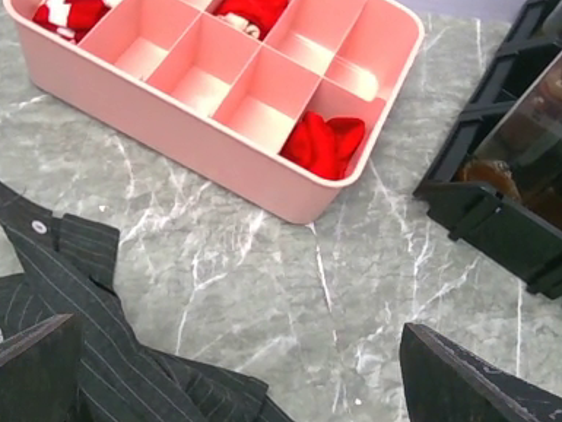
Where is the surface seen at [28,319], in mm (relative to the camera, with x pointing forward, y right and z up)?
(341, -155, -66)

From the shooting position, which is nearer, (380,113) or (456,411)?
(456,411)

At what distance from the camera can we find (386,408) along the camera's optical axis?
1.456 ft

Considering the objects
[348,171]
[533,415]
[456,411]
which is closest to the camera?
[533,415]

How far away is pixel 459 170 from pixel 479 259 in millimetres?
86

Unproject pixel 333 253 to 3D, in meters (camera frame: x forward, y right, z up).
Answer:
(0.503, 0.046, -0.038)

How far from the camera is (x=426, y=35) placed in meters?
0.69

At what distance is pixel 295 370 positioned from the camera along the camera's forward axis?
1.442 feet

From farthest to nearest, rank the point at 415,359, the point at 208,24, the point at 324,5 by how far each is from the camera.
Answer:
the point at 324,5 → the point at 208,24 → the point at 415,359

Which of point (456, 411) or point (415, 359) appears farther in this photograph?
point (415, 359)

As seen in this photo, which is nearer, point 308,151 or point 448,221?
point 308,151

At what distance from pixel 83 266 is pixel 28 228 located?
4.7 cm

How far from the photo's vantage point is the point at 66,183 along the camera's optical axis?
0.47 m

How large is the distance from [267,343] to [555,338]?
0.904 ft

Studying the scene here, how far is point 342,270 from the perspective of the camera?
0.50m

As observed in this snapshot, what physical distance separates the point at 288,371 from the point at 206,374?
71 millimetres

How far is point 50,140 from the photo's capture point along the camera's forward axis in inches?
19.02

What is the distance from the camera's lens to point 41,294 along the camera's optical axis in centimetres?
32.7

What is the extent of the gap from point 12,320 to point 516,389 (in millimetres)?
327

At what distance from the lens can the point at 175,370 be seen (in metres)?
0.35

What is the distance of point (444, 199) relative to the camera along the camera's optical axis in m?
0.52

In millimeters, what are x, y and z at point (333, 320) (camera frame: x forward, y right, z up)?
(470, 43, -91)

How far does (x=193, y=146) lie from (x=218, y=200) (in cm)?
5.4
